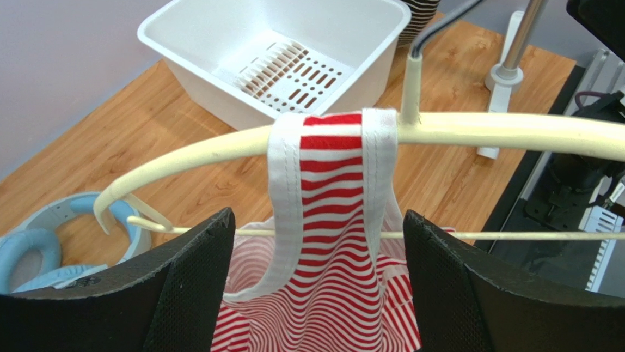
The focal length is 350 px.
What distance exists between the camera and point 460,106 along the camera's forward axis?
0.621 meters

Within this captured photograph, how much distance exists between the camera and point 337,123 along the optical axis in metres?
0.126

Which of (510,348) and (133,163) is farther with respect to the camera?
(133,163)

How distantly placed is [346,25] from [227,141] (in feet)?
1.687

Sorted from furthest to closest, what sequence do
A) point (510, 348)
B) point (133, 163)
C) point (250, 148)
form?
1. point (133, 163)
2. point (250, 148)
3. point (510, 348)

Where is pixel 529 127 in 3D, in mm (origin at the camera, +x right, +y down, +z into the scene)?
(71, -16, 113)

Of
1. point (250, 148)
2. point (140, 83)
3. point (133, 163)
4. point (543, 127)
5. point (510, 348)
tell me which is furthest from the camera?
point (140, 83)

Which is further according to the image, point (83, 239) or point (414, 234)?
point (83, 239)

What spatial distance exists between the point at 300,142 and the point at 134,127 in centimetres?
63.6

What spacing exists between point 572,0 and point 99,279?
224mm

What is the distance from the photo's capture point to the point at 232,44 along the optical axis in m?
0.692

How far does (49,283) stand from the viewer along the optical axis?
16.57 inches

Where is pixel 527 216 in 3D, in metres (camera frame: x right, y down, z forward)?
(0.312, 0.059, 0.503)

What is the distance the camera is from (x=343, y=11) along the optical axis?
0.579 m

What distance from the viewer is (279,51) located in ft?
2.284

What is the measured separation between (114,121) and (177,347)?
696 mm

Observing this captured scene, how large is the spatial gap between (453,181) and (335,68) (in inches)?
11.68

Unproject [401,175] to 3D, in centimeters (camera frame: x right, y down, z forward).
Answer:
(14.2, -0.1, 56.2)

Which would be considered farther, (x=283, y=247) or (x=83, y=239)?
(x=83, y=239)

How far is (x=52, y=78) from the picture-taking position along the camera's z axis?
622 millimetres

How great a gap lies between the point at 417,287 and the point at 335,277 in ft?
0.205

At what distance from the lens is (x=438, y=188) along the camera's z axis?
1.781ft

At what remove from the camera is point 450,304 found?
0.311 ft
